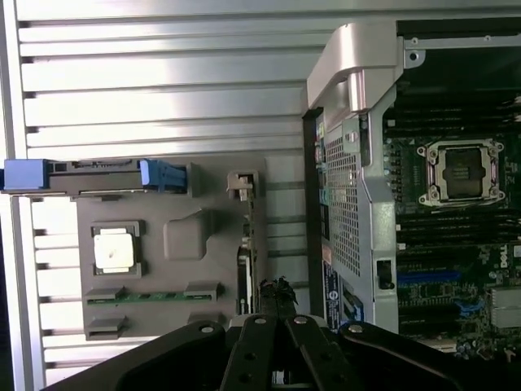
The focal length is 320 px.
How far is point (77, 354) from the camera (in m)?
0.38
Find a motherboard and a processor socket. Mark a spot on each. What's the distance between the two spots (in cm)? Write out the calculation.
Motherboard: pixel (453, 147), depth ≈ 36.0 cm
Processor socket: pixel (461, 167), depth ≈ 36.3 cm
Gap in the image plane ≈ 2.6 cm
Depth gap = 36.3 - 36.0 = 0.3 cm
Straight-line distance = √(gap in the image plane² + depth gap²) = √(2.6² + 0.3²) = 2.6 cm
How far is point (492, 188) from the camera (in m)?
0.36
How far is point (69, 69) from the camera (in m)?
0.37
